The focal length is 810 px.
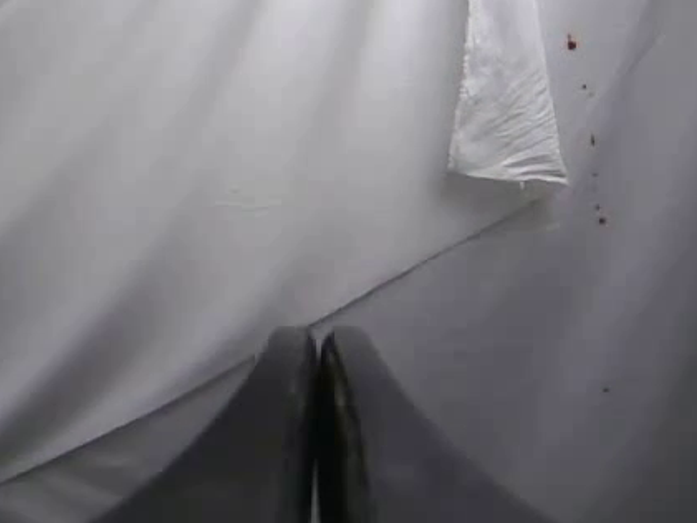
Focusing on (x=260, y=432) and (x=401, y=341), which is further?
(x=401, y=341)

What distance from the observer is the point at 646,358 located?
1.173 meters

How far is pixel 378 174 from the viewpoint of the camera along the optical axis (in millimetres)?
1128

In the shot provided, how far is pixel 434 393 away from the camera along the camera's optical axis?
123.2 centimetres

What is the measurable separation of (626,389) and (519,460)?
18.8 centimetres

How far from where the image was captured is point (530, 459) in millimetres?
1243

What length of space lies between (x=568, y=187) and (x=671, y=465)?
0.434 m

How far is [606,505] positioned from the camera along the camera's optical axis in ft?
4.100

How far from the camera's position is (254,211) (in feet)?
3.831

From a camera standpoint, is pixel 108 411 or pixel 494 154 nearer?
pixel 494 154

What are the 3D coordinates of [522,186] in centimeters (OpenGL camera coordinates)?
(23.2, 10.1, -110.2)

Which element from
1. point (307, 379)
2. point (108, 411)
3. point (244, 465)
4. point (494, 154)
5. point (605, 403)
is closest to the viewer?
point (244, 465)

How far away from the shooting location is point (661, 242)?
112.2 cm

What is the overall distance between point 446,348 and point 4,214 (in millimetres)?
683

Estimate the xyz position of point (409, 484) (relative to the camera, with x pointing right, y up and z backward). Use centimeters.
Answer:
(0.5, -2.0, -7.6)

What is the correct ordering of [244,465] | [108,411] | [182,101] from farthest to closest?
[108,411]
[182,101]
[244,465]

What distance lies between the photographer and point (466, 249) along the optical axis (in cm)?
115.3

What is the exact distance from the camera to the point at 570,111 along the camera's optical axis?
1073 mm

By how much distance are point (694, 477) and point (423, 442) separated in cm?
126.6

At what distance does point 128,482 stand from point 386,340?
49.9cm

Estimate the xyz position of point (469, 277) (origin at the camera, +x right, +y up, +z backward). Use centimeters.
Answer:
(17.0, -2.1, -116.7)

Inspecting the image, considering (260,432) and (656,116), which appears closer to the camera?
(260,432)

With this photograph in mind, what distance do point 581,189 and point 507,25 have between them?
0.247 meters
